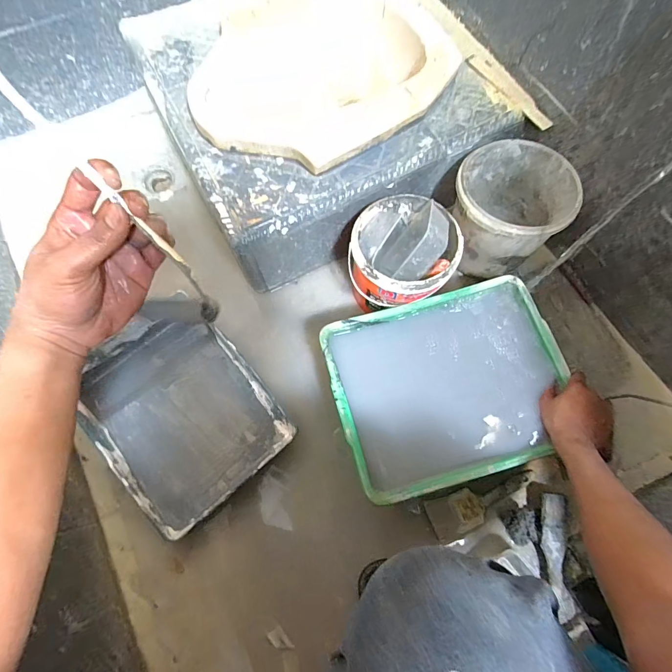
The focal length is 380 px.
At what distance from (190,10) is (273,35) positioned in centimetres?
22.9

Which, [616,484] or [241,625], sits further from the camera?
[241,625]

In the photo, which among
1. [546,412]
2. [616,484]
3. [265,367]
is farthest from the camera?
[265,367]

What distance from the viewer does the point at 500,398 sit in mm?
636

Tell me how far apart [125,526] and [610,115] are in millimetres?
1073

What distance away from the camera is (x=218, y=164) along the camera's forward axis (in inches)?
27.07

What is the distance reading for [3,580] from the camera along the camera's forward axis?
0.820ft

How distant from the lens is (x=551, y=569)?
618 mm

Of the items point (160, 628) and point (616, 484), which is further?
point (160, 628)

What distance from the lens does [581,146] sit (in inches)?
26.62

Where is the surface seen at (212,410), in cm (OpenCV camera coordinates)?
(-23.3, 14.0, 71.6)

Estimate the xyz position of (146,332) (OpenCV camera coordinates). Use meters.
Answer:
(-0.375, -0.007, 0.749)

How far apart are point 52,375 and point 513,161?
81.3 cm

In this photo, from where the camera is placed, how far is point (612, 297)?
2.489ft

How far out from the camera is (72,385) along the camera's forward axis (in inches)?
12.21

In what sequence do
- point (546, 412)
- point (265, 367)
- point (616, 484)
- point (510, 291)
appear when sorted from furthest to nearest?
point (265, 367) → point (510, 291) → point (546, 412) → point (616, 484)

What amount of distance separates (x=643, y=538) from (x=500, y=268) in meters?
0.502

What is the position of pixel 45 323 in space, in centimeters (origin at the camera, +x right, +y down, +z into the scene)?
(-22.3, -1.0, 29.1)

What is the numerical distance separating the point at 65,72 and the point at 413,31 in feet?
2.448

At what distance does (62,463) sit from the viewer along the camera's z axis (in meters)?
0.298

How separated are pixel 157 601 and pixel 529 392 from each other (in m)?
0.710

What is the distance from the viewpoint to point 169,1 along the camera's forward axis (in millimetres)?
800

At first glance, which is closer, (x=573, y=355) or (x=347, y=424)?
(x=347, y=424)
